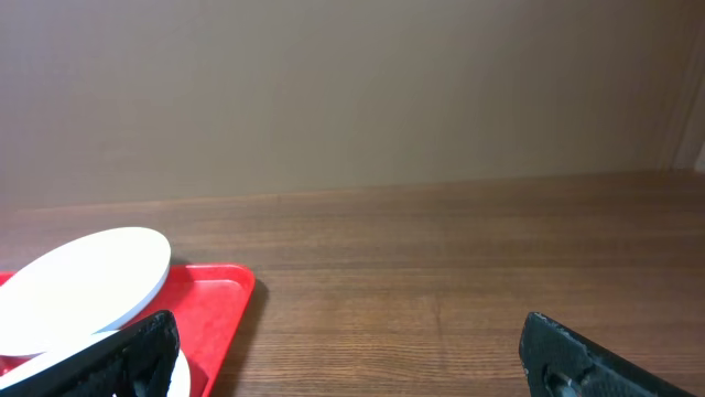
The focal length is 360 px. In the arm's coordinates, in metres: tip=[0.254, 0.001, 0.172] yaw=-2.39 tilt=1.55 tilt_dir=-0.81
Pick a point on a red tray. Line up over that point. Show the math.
Red tray: at (204, 293)
Spot straight below the gripper: below the image
Offset right in the image ≈ -0.179 m
Offset up in the image ≈ 0.238 m
Image right, in the arm's axes = (cos(yaw), sin(yaw)) = (cos(-2.39), sin(-2.39)) = (-0.731, -0.683)
Image up, in the arm's axes = (-sin(yaw), cos(yaw)) = (0.683, -0.731)
Move = offset right × image right + offset up × image up = -0.179 × (-0.731, -0.683) + 0.238 × (0.683, -0.731) = (0.293, -0.052) m
Target = tip + move = (0.254, 0.001) + (0.293, -0.052) = (0.547, -0.051) m
Distance to move = √(0.293² + (-0.052)²) = 0.298 m
Lined up before moving (within 0.02 m)? 0.298 ≥ 0.02, so no
